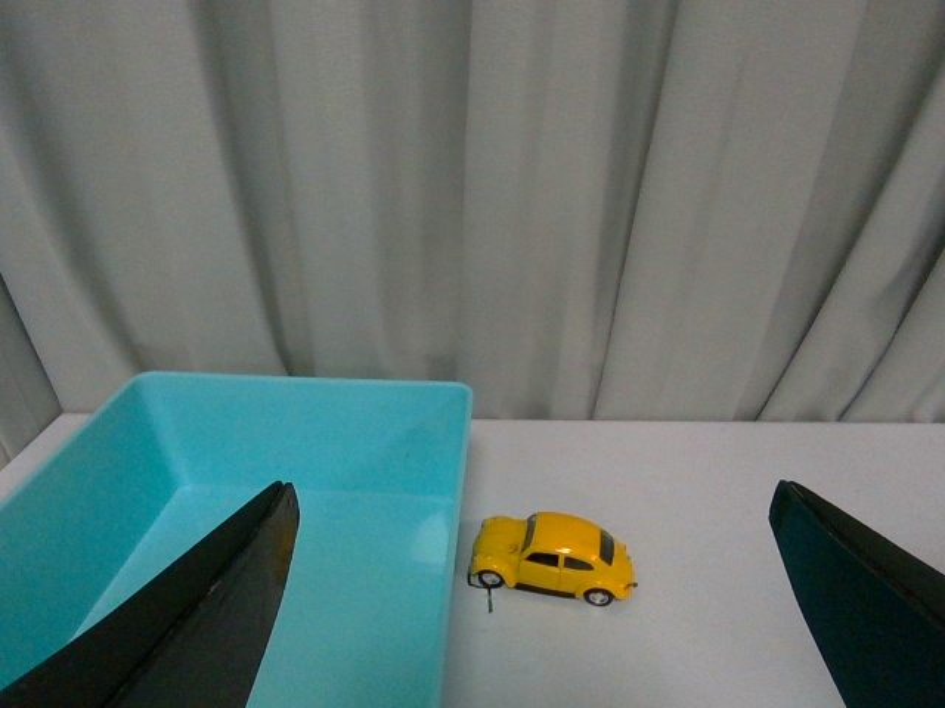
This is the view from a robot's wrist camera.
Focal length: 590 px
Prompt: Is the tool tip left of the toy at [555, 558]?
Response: Yes

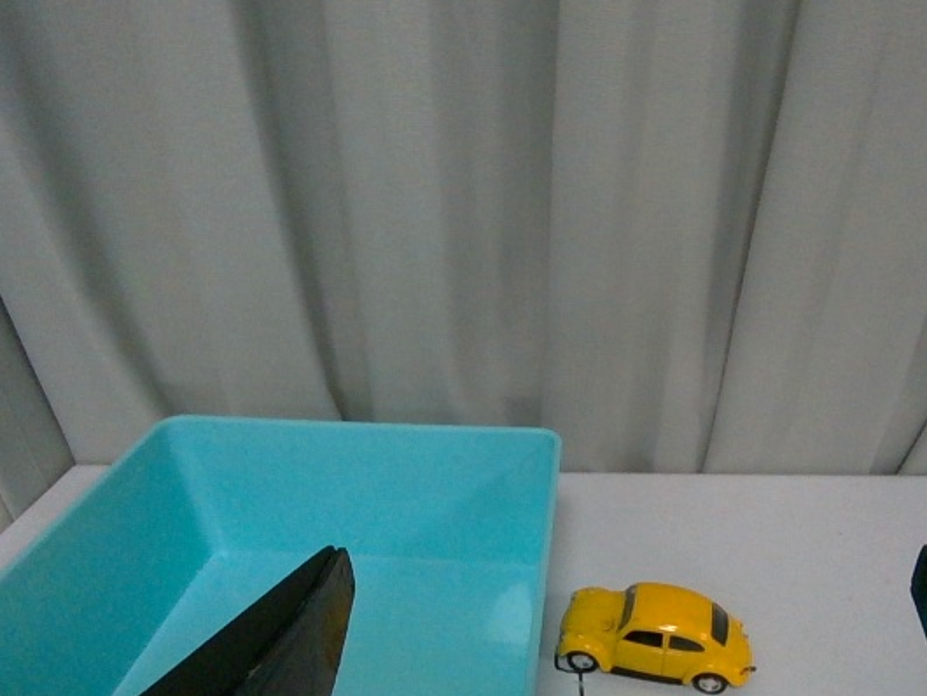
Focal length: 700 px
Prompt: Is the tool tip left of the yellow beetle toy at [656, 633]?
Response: Yes

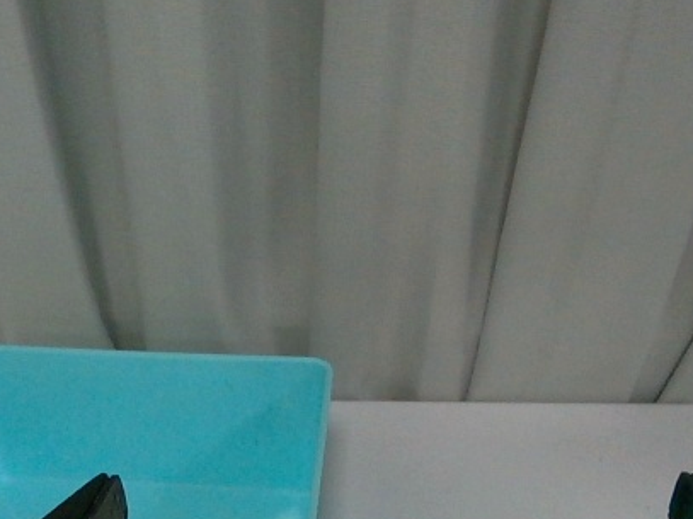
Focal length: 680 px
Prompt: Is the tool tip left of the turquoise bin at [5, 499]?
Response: No

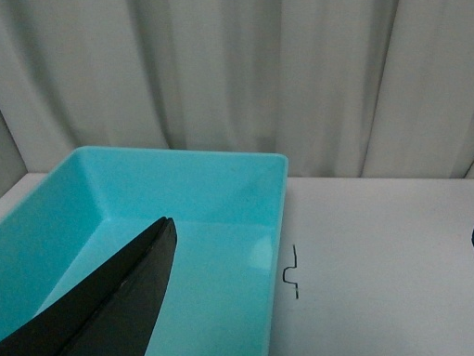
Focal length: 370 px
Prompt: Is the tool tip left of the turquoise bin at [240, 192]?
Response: No

